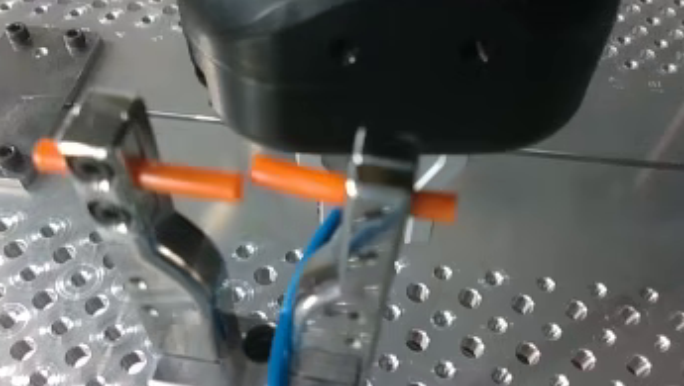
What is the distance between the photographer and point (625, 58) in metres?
0.326

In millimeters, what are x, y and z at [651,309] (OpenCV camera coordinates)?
(119, 45, 235)

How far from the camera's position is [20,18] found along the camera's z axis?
0.325 m

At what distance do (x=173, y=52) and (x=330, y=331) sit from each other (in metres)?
0.267

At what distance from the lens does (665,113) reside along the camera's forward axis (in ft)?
0.990

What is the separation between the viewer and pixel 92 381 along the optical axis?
0.208m

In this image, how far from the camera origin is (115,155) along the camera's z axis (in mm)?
55

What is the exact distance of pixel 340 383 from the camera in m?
0.086

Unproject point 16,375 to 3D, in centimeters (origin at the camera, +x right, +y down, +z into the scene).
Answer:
(-11.3, 6.4, 20.8)

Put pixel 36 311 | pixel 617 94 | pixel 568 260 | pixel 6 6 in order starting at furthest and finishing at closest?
pixel 6 6, pixel 617 94, pixel 568 260, pixel 36 311

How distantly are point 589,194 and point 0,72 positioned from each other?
0.282 meters

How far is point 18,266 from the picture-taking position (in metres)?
0.234

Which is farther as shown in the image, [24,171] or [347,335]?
[24,171]

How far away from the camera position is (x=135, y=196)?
2.36 inches

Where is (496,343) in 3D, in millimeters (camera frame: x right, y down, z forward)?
(57, 56, 223)

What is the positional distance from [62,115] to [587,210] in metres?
0.241

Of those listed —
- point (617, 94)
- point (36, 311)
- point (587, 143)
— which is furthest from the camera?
point (617, 94)

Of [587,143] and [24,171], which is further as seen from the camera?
[587,143]

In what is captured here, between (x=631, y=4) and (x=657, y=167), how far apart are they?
0.125 meters

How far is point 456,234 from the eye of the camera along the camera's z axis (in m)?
0.252

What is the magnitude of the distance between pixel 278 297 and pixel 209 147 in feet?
0.277

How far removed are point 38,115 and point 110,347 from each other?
0.123 m

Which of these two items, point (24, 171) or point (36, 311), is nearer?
point (36, 311)
